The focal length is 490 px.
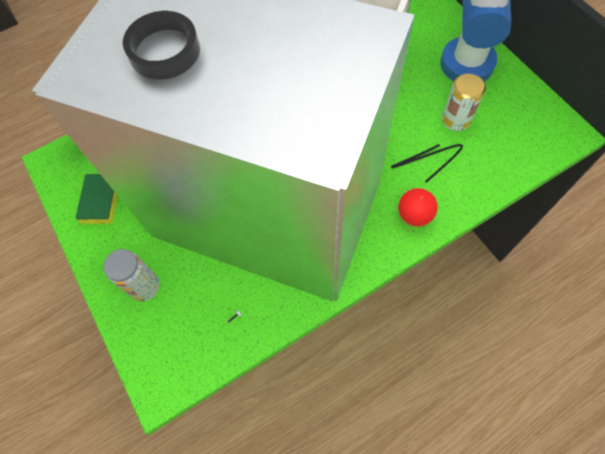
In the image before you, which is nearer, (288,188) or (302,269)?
(288,188)

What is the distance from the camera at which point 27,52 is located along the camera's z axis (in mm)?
2303

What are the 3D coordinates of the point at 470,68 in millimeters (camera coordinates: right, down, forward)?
(393, -371, 1152)

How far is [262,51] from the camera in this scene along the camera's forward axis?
63.9cm

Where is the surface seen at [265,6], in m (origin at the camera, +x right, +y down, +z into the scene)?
(-0.051, -0.302, 0.672)

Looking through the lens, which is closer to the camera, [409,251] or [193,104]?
[193,104]

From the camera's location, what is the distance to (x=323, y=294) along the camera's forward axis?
0.950 meters

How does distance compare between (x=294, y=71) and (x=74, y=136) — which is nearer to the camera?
(x=294, y=71)

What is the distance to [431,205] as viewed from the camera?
0.975 meters

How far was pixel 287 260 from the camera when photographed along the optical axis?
845 millimetres

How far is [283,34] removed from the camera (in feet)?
2.132

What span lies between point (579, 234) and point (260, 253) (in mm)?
1456

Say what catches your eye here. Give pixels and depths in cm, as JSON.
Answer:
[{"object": "jar", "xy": [131, 274], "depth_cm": 87.3}, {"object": "sponge", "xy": [96, 200], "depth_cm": 105.7}, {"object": "can", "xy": [463, 101], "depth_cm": 102.7}]

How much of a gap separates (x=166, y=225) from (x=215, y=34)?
0.399 meters

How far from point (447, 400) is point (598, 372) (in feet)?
1.676

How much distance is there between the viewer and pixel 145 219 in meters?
0.951

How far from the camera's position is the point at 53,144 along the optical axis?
1.155 m

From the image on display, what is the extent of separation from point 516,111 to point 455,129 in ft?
0.525
